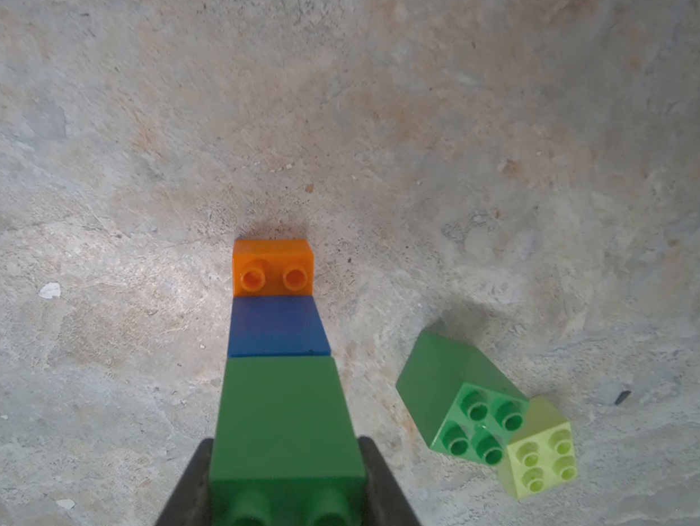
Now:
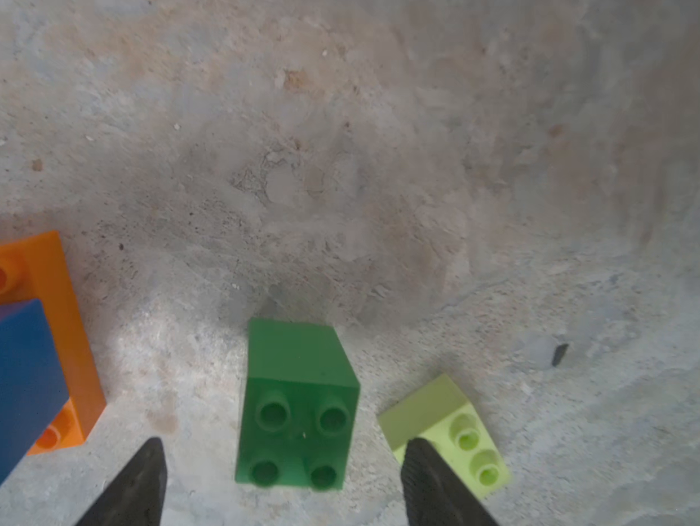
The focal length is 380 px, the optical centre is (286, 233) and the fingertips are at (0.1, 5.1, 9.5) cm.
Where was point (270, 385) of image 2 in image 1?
[476, 391]
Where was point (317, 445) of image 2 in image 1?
[497, 437]
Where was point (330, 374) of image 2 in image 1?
[509, 390]
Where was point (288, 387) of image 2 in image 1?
[488, 395]
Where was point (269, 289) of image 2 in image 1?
[442, 312]
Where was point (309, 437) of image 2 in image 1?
[494, 430]
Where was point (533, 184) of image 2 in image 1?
[646, 276]
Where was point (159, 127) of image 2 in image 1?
[405, 180]
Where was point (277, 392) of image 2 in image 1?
[482, 397]
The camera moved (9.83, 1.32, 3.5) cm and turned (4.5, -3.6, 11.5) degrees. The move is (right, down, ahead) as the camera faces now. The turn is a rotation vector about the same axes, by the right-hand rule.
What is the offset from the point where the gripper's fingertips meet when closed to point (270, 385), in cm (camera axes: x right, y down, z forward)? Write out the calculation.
In image 1: (476, 391)
Lens distortion: small
Corrected for the turn = (476, 391) rotated by (-4.5, 3.6, -11.5) degrees = (547, 387)
Shift in x = 547 - 270 = 277 px
Pixels from centre = 547 - 286 = 261 px
Depth = (focal length * move right - pixels from centre * move ahead) / shift = (380 * 9.83 - 261 * 3.5) / 277 = (3735.4 - 913.5) / 277 = 2821.9 / 277 = 10.2 cm
Right of the camera ~ -0.4 cm
Down from the camera ~ 3.8 cm
Offset = (right, down, depth) - fingertips = (-0.4, 3.8, 10.2) - (0.1, 5.1, 9.5) = (-0.5, -1.3, 0.7) cm
Would the fingertips close on that exact spot? maybe
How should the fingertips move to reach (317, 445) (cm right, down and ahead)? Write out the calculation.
In image 1: (497, 437)
Lens distortion: small
Corrected for the turn = (497, 437) rotated by (-4.5, 3.6, -11.5) degrees = (583, 433)
Shift in x = 583 - 317 = 266 px
Pixels from centre = 583 - 286 = 297 px
Depth = (focal length * move right - pixels from centre * move ahead) / shift = (380 * 9.83 - 297 * 3.5) / 266 = (3735.4 - 1039.5) / 266 = 2695.9 / 266 = 10.1 cm
Right of the camera ~ 0.8 cm
Down from the camera ~ 5.2 cm
Offset = (right, down, depth) - fingertips = (0.8, 5.2, 10.1) - (0.1, 5.1, 9.5) = (0.7, 0.1, 0.6) cm
Would the fingertips close on that exact spot? maybe
